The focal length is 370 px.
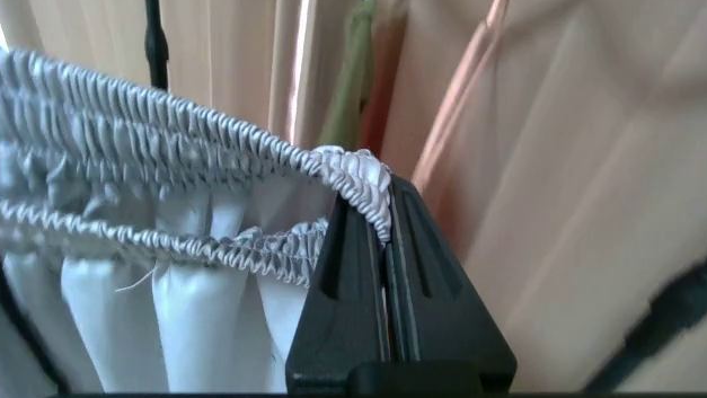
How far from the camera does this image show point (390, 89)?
1.814ft

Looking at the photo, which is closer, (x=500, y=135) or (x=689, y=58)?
(x=689, y=58)

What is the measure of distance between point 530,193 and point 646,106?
0.530ft

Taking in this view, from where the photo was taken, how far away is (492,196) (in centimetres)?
54.0

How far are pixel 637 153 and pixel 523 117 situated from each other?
5.13 inches

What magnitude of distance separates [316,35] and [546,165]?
372 mm

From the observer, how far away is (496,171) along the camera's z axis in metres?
0.521

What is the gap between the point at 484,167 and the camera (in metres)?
0.526

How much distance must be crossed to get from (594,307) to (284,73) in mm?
587

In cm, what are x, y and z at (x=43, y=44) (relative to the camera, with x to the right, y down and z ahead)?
(-77.6, -38.7, 90.1)

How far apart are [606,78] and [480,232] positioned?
0.864 feet

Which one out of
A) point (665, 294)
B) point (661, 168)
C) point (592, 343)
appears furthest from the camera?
point (592, 343)

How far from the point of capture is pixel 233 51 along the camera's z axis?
0.609 m

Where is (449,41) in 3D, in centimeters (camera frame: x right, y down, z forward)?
(12.3, -20.3, 47.0)

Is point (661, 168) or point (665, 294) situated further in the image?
point (661, 168)

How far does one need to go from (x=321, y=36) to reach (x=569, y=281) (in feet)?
1.663

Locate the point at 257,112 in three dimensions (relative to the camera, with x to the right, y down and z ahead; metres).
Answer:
(-0.171, -0.155, 0.653)

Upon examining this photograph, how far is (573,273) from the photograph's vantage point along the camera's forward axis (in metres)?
0.516

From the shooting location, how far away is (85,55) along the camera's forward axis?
2.850 feet

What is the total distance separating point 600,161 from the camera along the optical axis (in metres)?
0.446

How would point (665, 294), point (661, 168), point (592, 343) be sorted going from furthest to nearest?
point (592, 343) > point (661, 168) > point (665, 294)

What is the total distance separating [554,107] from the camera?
17.74 inches
